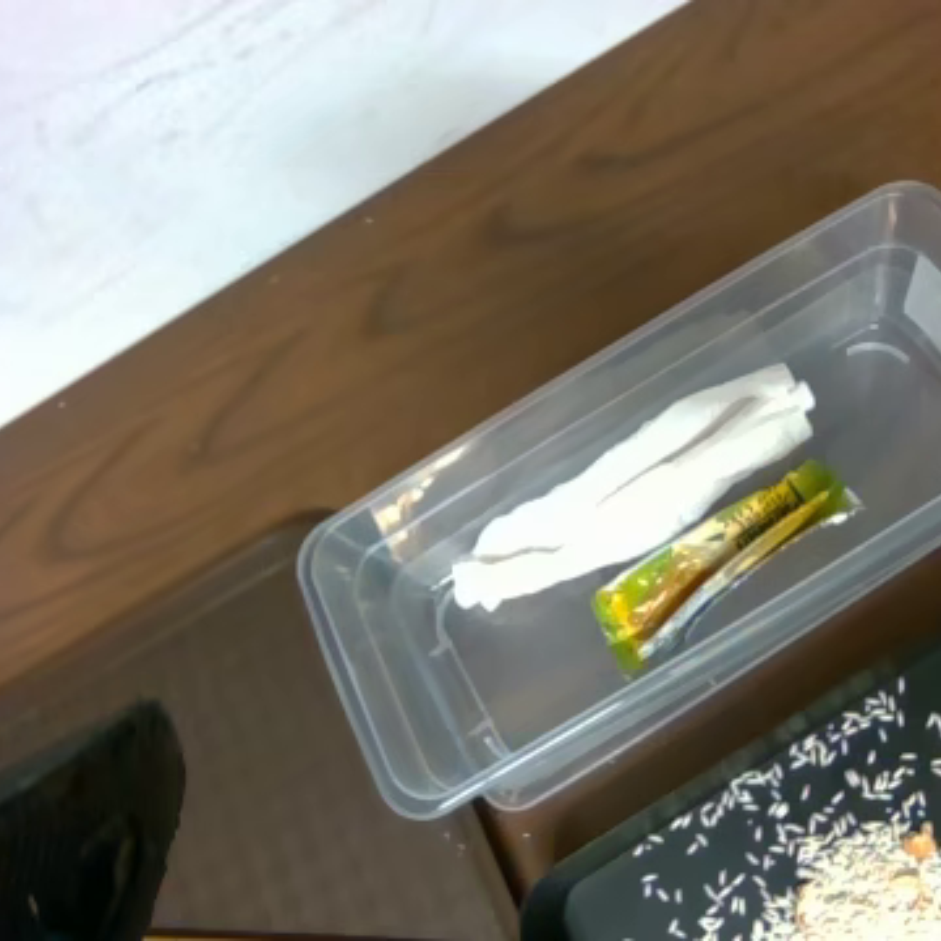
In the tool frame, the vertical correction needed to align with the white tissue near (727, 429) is 3.3 in down.
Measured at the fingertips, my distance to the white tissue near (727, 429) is 13.0 in.
